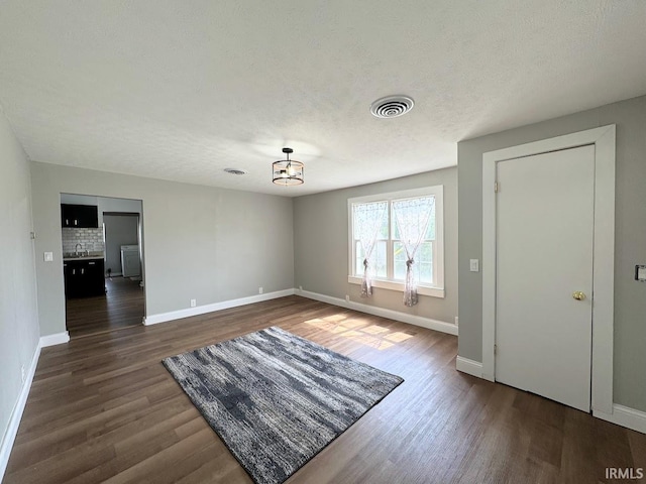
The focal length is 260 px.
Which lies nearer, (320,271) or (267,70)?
(267,70)

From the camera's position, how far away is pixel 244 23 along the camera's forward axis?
3.89ft

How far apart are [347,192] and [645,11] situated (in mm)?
4110

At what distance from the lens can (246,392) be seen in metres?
2.39

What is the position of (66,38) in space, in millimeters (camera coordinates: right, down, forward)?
(-1263, -1000, 1256)

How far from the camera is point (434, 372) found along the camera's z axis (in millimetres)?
2732

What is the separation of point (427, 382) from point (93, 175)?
5.20 meters

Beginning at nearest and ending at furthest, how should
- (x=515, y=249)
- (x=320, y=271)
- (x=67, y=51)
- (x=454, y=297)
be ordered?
(x=67, y=51)
(x=515, y=249)
(x=454, y=297)
(x=320, y=271)

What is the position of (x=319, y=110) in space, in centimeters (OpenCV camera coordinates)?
(-3, -103, 200)

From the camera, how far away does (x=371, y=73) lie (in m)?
1.55

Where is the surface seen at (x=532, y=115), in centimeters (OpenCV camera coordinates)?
(174, -105, 212)

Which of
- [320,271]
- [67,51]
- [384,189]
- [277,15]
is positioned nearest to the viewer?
[277,15]

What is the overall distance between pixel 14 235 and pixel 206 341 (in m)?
2.26

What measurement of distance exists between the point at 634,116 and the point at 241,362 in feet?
13.5

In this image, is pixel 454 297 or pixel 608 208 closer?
pixel 608 208

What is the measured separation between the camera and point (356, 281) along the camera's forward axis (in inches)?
199

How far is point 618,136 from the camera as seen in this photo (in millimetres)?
1923

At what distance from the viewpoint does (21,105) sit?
6.17 ft

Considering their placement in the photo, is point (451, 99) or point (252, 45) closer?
point (252, 45)

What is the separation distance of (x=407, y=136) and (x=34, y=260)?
15.9ft

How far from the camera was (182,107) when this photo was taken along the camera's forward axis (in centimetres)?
195

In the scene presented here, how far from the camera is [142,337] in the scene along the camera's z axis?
12.3ft

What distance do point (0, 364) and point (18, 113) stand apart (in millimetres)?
1871
